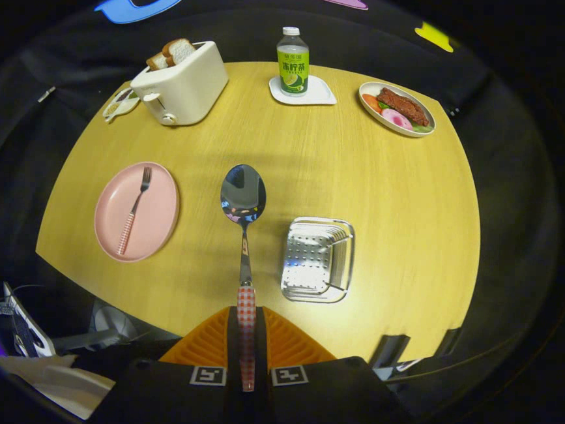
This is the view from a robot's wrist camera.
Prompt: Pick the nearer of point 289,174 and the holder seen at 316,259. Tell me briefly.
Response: the holder seen at 316,259

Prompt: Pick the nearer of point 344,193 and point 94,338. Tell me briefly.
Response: point 344,193

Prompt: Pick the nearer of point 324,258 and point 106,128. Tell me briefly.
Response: point 324,258

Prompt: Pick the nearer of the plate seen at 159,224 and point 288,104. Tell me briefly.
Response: the plate seen at 159,224

